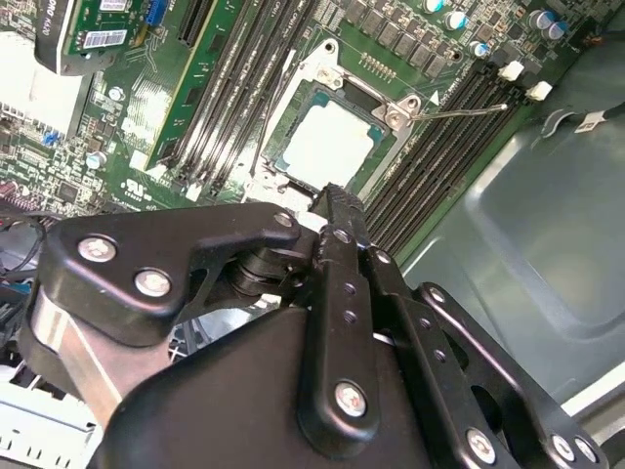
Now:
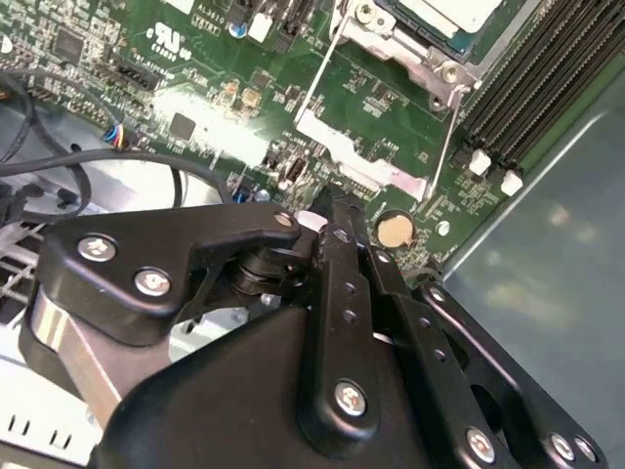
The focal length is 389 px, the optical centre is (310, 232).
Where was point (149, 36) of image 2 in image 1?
[123, 187]
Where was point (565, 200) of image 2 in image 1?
hidden
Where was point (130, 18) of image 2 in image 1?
[109, 176]
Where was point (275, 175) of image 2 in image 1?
hidden
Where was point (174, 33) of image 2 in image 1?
[139, 185]
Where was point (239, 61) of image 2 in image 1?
[185, 201]
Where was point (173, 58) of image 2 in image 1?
[139, 199]
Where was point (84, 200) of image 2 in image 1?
hidden
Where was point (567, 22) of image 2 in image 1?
[406, 181]
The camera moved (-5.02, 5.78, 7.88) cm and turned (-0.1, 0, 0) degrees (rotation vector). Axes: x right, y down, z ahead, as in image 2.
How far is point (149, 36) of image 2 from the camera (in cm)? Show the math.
In image 1: (123, 187)
Lens distortion: small
Without the rotation = (123, 187) rotated by (0.1, 0, 0) degrees = (123, 186)
Shift in y = 186 - 36 = 150 px
Pixels from centre = 186 - 232 = -46 px
Depth = (focal length * move down - pixels from centre * move ahead) / shift = (389 * 5.78 - (-46) * 7.88) / 150 = (2248.42 - (-362.48)) / 150 = 2610.9 / 150 = 17.4 cm
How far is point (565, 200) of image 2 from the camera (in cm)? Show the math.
In image 1: hidden, so can't triangulate
Depth: about 17.8 cm
